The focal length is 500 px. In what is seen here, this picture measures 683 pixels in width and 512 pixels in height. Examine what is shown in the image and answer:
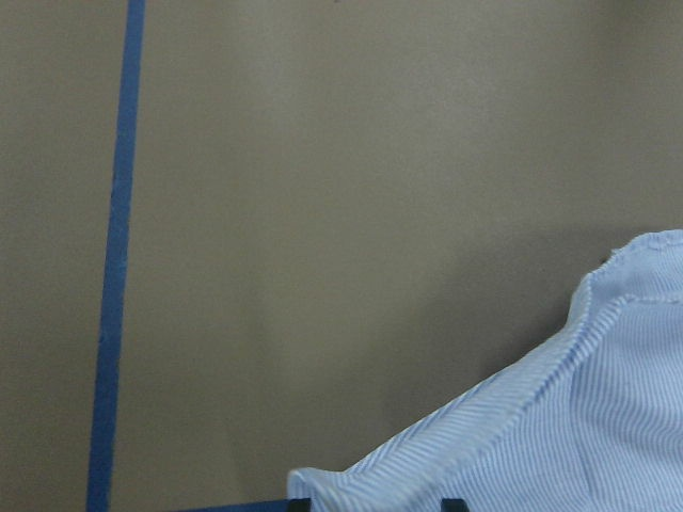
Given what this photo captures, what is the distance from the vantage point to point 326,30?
300mm

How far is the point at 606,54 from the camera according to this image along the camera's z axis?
315 mm

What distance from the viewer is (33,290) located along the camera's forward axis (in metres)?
0.229

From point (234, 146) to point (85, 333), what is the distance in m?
0.118

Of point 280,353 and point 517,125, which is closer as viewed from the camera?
point 280,353

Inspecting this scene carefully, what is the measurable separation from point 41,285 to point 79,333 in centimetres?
3.0

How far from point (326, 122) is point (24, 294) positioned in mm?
173

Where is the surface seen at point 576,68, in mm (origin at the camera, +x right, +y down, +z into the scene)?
(146, -119, 308)

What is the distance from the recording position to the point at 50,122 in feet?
0.856

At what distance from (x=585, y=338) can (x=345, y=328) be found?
4.28 inches

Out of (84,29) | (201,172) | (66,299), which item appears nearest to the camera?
(66,299)

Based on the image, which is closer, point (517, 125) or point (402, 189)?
point (402, 189)

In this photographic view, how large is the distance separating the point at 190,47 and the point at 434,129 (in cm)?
14.9

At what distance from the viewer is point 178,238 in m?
0.245

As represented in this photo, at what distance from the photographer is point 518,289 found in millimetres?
255

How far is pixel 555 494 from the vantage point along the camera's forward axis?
8.29 inches

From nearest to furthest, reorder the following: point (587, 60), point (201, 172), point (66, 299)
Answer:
1. point (66, 299)
2. point (201, 172)
3. point (587, 60)

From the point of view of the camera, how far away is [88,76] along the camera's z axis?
0.895 feet

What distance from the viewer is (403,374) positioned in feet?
0.769

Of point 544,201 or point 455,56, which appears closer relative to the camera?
point 544,201

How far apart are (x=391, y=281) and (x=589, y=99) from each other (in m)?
0.174

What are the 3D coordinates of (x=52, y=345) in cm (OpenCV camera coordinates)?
(-13.0, 3.9, 22.3)

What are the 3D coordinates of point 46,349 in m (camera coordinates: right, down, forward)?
(-0.132, 0.040, 0.222)
